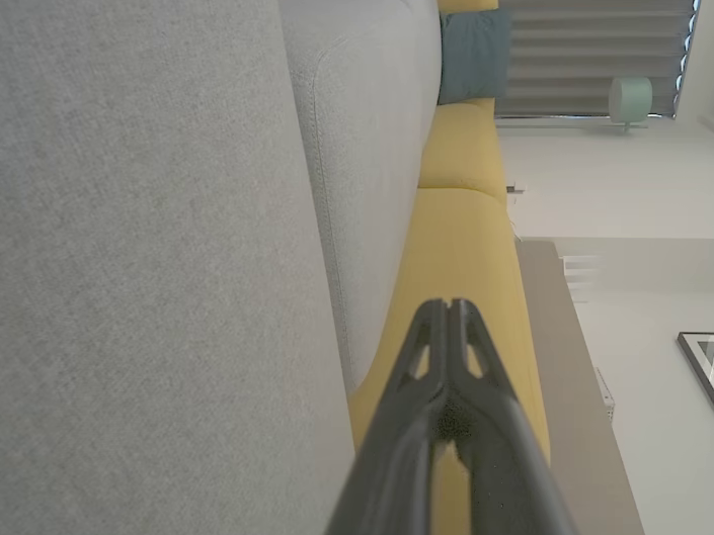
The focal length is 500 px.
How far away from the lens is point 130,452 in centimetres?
20.7

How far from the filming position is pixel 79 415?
0.184 meters

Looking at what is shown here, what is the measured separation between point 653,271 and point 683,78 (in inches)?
84.28

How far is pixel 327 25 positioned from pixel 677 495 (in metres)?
1.442

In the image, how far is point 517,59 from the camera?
343.2 cm

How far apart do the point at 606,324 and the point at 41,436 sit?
81.36 inches

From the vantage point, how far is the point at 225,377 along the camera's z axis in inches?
10.76

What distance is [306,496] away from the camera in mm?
392

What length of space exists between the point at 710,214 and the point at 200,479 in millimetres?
2510

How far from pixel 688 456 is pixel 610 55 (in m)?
3.000

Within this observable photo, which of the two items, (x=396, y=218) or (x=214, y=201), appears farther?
(x=396, y=218)

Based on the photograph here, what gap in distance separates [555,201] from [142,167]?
2.368 m

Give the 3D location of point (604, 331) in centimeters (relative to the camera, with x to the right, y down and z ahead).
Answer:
(98.8, 25.8, 185.6)

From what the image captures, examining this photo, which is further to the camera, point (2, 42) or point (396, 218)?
point (396, 218)

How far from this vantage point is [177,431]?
0.772 feet

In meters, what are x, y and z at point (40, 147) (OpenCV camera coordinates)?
(-0.096, -0.037, 0.168)

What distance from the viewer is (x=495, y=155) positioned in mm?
2076

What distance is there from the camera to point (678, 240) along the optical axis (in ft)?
6.233

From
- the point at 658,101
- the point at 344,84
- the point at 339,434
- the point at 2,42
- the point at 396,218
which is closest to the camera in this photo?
the point at 2,42

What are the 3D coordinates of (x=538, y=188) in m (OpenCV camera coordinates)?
(0.937, -0.414, 2.464)

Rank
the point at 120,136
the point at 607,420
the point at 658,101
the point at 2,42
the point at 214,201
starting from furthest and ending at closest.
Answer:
the point at 658,101 > the point at 607,420 > the point at 214,201 > the point at 120,136 > the point at 2,42

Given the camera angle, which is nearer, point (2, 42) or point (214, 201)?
point (2, 42)

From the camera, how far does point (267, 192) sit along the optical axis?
334 mm
